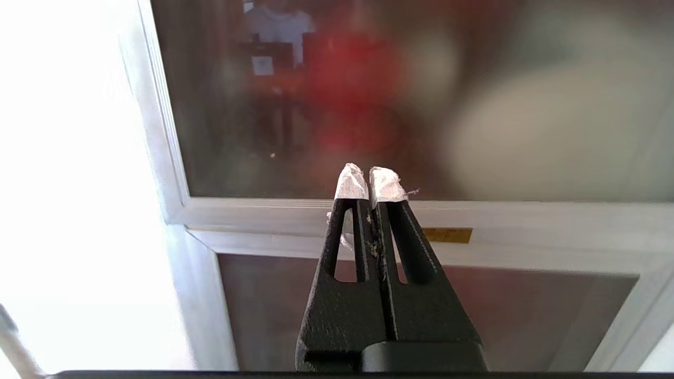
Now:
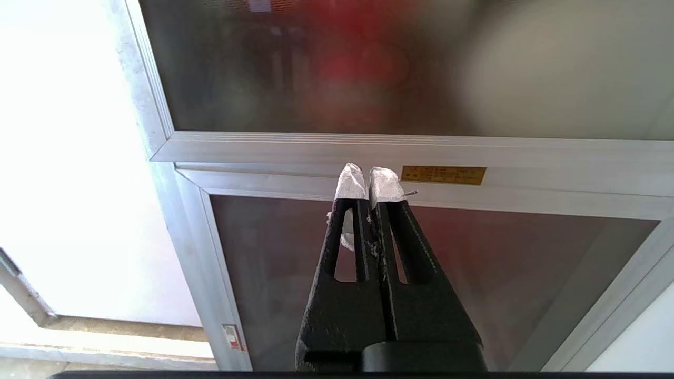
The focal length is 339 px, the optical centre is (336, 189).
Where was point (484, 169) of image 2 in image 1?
[471, 229]
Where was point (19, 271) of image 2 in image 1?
[14, 328]
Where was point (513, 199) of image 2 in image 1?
[500, 256]
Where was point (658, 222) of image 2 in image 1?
[638, 276]
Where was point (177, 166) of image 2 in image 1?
[188, 227]
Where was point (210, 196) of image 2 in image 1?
[217, 254]
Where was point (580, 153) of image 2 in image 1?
[557, 214]
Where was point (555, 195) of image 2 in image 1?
[539, 252]
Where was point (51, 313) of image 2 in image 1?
[42, 373]
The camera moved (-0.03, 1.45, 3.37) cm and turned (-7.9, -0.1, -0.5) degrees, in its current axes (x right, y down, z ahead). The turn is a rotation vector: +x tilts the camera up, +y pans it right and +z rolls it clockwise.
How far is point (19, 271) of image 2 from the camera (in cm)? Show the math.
In image 1: (14, 328)
Lens distortion: small
Without the rotation = (14, 328) rotated by (7.9, 0.1, 0.5) degrees = (28, 273)
Parallax in x = 28 − 19 = 9 px, too small to triangulate
Depth by eye ≈ 90.1 cm
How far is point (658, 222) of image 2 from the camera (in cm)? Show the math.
In image 1: (638, 276)
Lens distortion: too large to triangulate
Depth by eye ≈ 37.4 cm
